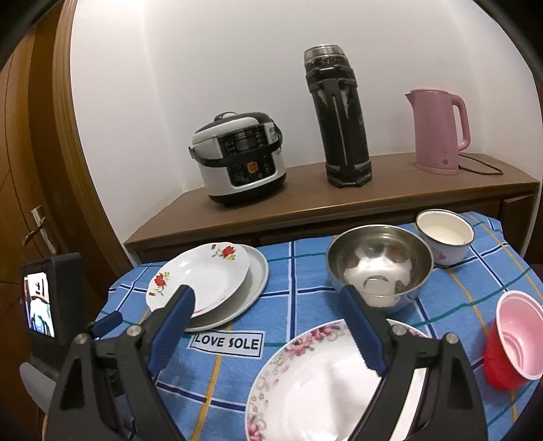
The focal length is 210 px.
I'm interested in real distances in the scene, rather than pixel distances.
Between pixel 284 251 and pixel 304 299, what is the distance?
11.7cm

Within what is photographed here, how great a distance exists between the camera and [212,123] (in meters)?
0.40

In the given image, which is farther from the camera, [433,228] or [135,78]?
[135,78]

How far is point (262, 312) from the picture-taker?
0.819ft

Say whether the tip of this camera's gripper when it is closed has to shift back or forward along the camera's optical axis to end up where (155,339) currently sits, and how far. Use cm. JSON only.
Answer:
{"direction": "back", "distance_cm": 6.2}

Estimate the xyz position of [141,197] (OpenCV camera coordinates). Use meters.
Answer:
(-0.393, -0.108, 0.571)

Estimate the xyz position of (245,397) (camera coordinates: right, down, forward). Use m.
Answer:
(-0.019, 0.160, 0.154)

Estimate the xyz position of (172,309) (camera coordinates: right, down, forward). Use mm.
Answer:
(-43, 36, 86)

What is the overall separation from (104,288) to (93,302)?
10.4 centimetres

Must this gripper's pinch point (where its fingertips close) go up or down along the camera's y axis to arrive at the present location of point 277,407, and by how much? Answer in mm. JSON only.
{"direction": "down", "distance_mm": 116}

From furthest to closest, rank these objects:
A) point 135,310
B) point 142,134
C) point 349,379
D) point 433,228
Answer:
point 142,134, point 135,310, point 433,228, point 349,379

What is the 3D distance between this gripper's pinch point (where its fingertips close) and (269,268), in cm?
19.9

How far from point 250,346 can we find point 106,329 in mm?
175

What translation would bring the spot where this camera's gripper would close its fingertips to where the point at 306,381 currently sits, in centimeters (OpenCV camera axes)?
(3.7, 10.1, 2.2)

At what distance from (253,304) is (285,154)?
593 millimetres

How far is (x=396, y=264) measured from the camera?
219 mm

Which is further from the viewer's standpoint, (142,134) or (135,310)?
(142,134)

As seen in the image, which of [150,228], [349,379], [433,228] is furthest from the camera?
[150,228]

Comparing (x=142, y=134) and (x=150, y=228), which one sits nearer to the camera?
(x=150, y=228)

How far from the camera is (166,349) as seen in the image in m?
0.07

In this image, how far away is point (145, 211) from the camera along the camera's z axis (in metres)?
0.59

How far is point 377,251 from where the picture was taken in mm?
239

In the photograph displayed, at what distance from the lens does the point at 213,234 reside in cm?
42.3

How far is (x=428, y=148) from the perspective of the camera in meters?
0.39

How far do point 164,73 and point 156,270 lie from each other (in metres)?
0.77

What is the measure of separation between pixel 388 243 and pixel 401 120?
653mm

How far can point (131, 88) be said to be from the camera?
48.3 centimetres
